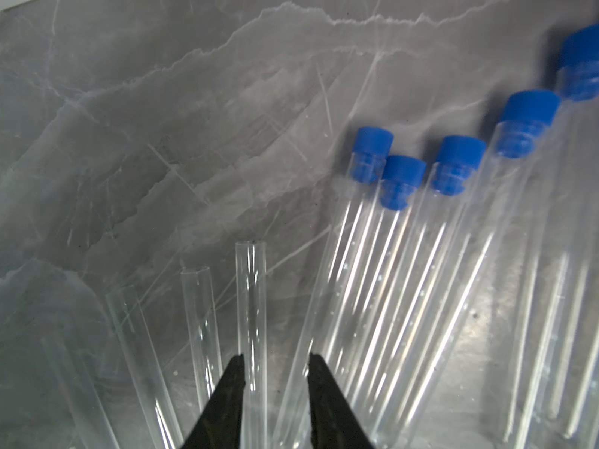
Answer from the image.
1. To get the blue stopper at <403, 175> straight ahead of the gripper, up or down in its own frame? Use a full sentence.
In the tool frame, the vertical direction toward the blue stopper at <403, 175> is up.
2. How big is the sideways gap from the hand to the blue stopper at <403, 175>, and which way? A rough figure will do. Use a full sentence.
For the fingers to line up with the blue stopper at <403, 175>, the hand should shift 5 centimetres to the right.
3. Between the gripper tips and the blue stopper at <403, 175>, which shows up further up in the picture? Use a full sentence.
The blue stopper at <403, 175> is further up in the picture.
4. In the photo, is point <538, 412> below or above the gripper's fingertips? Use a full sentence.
Point <538, 412> appears below the gripper's fingertips in the photo.
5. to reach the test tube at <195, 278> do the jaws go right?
No.
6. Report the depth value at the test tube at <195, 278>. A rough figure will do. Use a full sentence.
Along the camera's viewing axis, the test tube at <195, 278> is 14 centimetres out.
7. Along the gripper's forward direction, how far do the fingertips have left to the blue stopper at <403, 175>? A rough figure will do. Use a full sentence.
The forward offset of the blue stopper at <403, 175> from the gripper's fingertips along the gripper's axis is 4 centimetres.
